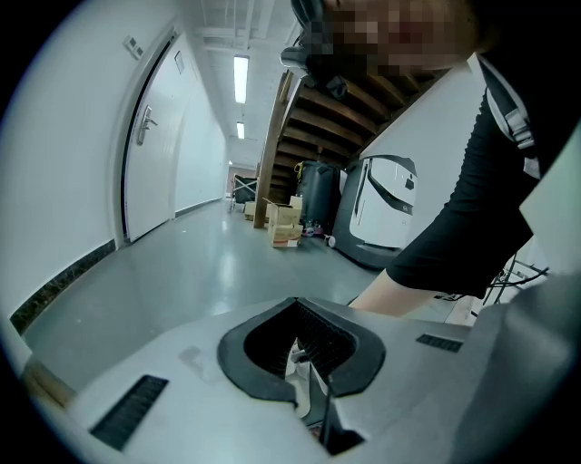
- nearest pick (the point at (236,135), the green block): Green block not found
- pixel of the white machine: (380,209)
